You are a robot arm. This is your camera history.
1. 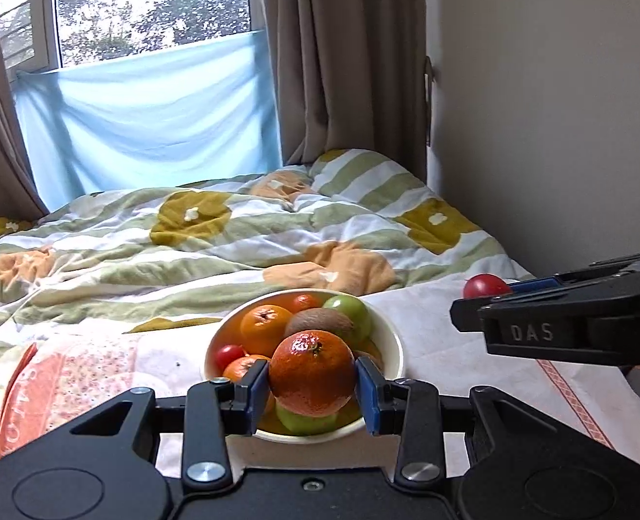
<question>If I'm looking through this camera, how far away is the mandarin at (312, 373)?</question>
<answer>approximately 12.9 centimeters</answer>
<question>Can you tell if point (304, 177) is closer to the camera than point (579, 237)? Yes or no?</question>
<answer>no</answer>
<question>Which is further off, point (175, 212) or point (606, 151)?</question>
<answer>point (175, 212)</answer>
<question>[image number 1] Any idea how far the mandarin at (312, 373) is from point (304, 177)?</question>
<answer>approximately 122.8 centimeters</answer>
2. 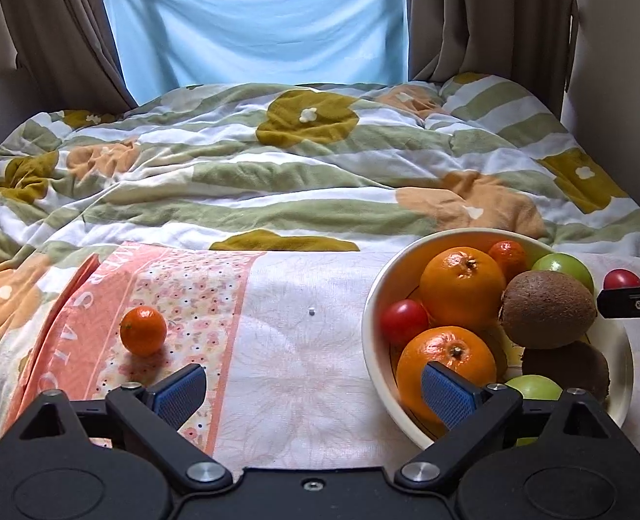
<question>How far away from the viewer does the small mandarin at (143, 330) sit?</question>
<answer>approximately 24.2 centimeters</answer>
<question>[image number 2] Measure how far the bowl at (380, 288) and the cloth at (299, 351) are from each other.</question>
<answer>approximately 7.2 centimeters</answer>
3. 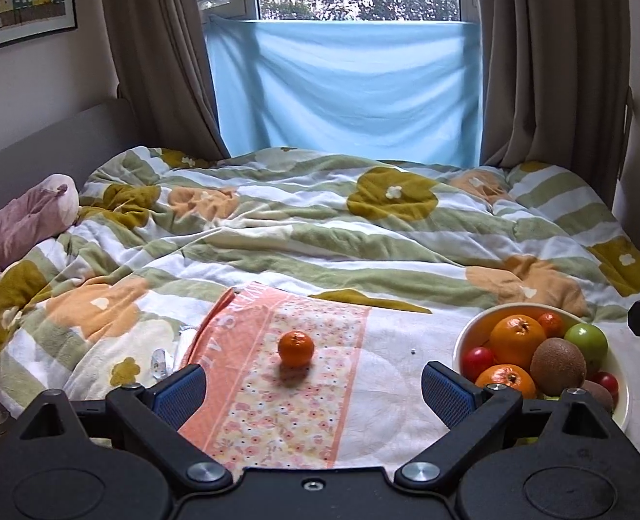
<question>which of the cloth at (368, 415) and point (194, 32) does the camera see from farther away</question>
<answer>point (194, 32)</answer>
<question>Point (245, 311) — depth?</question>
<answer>approximately 44.1 centimeters</answer>
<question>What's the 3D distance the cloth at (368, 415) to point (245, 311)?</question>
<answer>approximately 20.6 centimeters</answer>
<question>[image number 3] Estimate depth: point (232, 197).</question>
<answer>approximately 110.3 centimeters</answer>
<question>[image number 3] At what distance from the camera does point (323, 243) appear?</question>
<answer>approximately 88.7 centimeters</answer>
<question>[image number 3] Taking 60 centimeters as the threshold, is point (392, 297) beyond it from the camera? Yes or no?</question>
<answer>yes</answer>
